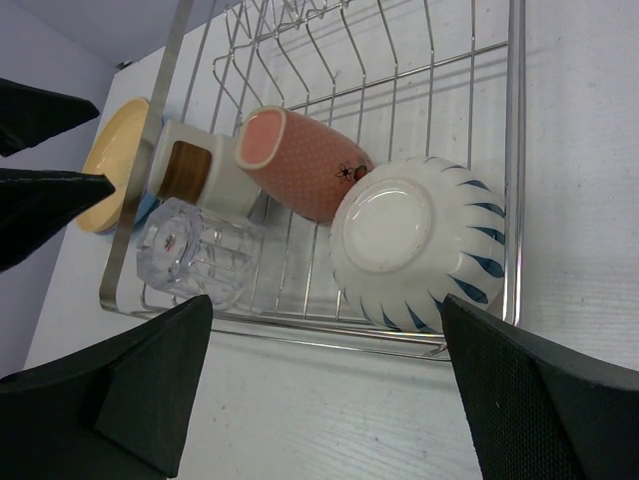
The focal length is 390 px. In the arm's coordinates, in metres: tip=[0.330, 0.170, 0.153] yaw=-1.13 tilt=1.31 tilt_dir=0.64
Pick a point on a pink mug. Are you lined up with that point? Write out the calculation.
Pink mug: pixel (305, 164)
Spot straight below the gripper: (411, 323)
Gap right in the picture ~ -0.046 m
Gap up in the picture ~ 0.097 m
Picture right, in the arm's axes = (cos(yaw), sin(yaw)) = (cos(-1.13), sin(-1.13)) = (0.427, -0.904)
Picture up, in the arm's axes = (-sin(yaw), cos(yaw)) = (0.904, 0.427)
Move = gap right * picture right + gap up * picture up = -0.046 * (0.427, -0.904) + 0.097 * (0.904, 0.427) = (0.068, 0.083) m
Goal = tip + move = (0.330, 0.170) + (0.068, 0.083) = (0.398, 0.253) m
Distance to move = sqrt(0.068**2 + 0.083**2) = 0.107 m
Lined up (within 0.02 m)? 0.107 >= 0.02, so no
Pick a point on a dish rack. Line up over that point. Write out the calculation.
Dish rack: pixel (413, 77)
Spot straight below the gripper: (411, 323)
Gap right in the picture ~ -0.005 m
Gap up in the picture ~ 0.216 m
Picture right, in the arm's axes = (cos(yaw), sin(yaw)) = (cos(-1.13), sin(-1.13)) = (0.427, -0.904)
Picture up, in the arm's axes = (-sin(yaw), cos(yaw)) = (0.904, 0.427)
Move = gap right * picture right + gap up * picture up = -0.005 * (0.427, -0.904) + 0.216 * (0.904, 0.427) = (0.193, 0.097) m
Goal = tip + move = (0.330, 0.170) + (0.193, 0.097) = (0.523, 0.267) m
Distance to move = sqrt(0.193**2 + 0.097**2) = 0.216 m
Lined up before the move (within 0.02 m)? 0.216 >= 0.02, so no
